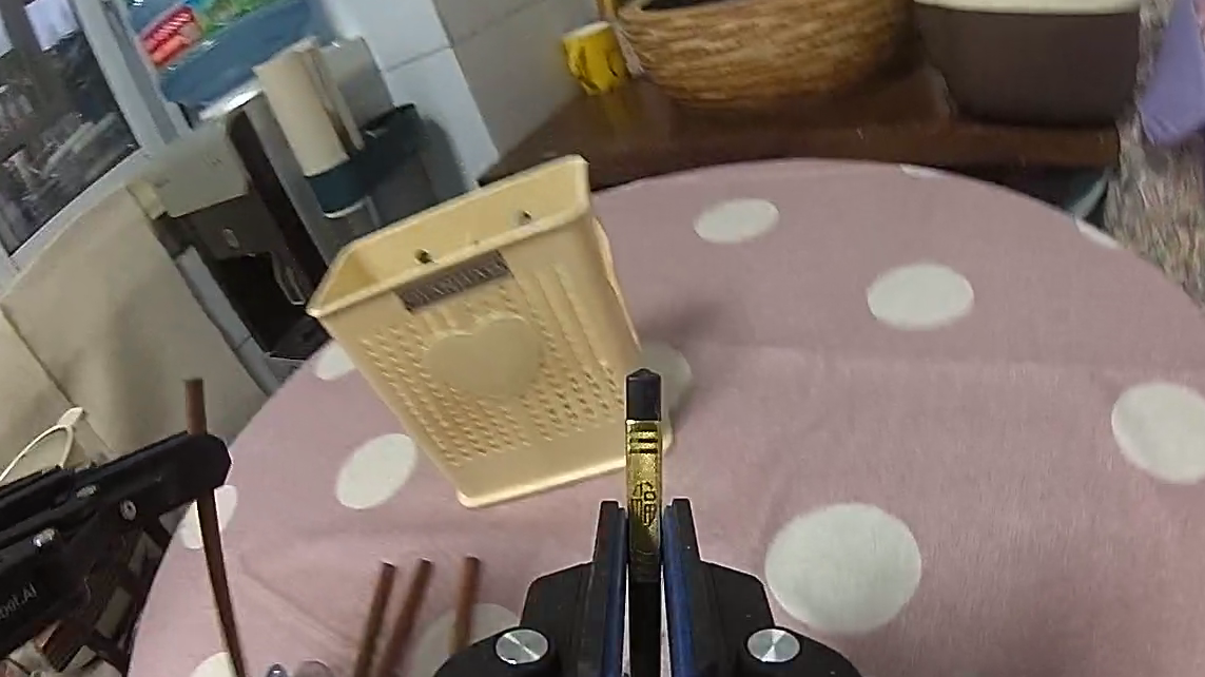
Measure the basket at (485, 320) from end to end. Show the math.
Real size ≈ 16.7 cm
Edges: (438, 206), (522, 495)
Size in the image = √((522 - 438)² + (495 - 206)²) = 301 px
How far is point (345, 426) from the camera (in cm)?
47.7
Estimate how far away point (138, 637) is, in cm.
35.5
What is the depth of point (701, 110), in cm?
73.7
